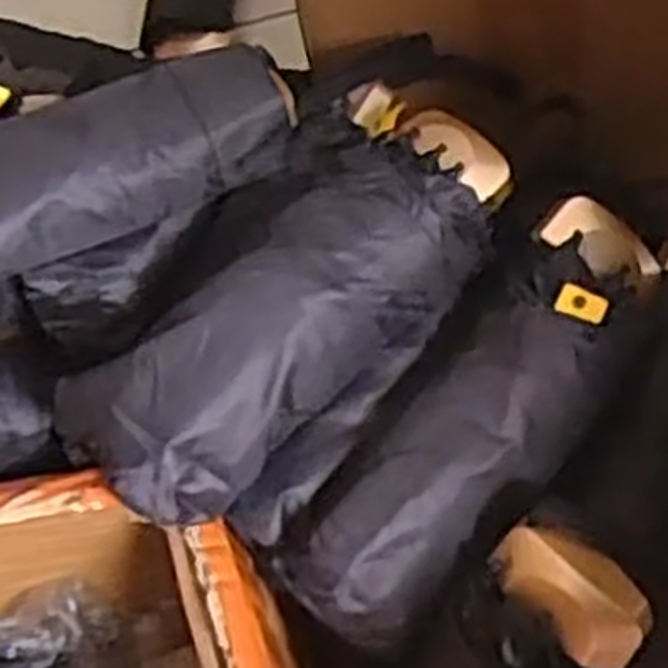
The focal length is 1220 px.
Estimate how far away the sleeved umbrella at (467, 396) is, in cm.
41.8
